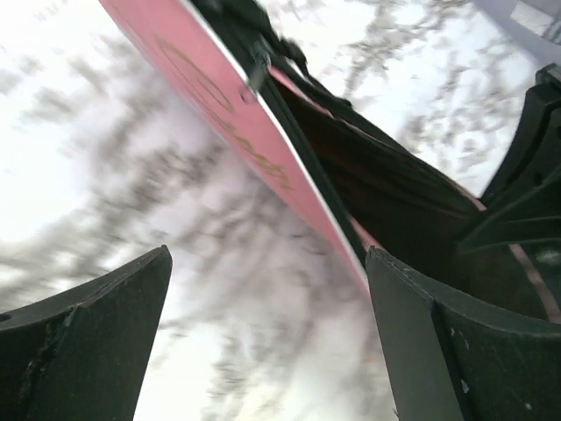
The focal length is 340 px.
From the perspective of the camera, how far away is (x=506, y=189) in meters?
0.227

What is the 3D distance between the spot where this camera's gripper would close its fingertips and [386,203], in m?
0.129

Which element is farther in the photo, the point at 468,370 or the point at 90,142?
the point at 90,142

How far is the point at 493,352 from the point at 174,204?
344 millimetres

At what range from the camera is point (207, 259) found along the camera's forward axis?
1.187 feet

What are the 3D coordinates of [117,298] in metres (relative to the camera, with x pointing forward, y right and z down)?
(0.103, -0.050, 0.025)

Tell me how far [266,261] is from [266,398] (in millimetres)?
137

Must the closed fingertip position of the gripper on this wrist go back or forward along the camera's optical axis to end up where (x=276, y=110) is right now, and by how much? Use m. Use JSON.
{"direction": "forward", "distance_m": 0.031}

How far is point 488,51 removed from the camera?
1.968 feet

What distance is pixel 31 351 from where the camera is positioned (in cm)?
6.8

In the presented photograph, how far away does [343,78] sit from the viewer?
0.484 metres

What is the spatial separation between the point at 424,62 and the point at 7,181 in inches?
22.71

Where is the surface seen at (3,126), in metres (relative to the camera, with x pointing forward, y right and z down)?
(0.339, -0.278, -0.088)

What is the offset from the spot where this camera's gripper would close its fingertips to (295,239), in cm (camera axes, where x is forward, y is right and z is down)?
(24.7, 2.1, 1.0)

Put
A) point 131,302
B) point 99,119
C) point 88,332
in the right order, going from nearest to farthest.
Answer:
1. point 88,332
2. point 131,302
3. point 99,119

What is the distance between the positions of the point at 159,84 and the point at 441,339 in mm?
409

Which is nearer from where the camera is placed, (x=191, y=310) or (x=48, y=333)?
(x=48, y=333)

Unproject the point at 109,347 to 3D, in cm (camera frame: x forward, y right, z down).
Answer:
(9.8, -5.0, 3.8)

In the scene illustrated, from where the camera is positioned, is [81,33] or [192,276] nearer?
[192,276]

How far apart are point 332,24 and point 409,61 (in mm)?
134

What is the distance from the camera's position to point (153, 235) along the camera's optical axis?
352 mm

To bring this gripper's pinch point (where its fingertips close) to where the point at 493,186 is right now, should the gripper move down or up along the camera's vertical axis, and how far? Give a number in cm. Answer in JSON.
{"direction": "up", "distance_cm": 3.8}

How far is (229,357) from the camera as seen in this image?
342mm

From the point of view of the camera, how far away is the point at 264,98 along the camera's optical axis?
179 mm

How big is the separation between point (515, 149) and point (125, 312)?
0.243m

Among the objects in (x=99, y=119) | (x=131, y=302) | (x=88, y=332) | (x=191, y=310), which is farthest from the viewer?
(x=99, y=119)

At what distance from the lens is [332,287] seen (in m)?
0.394
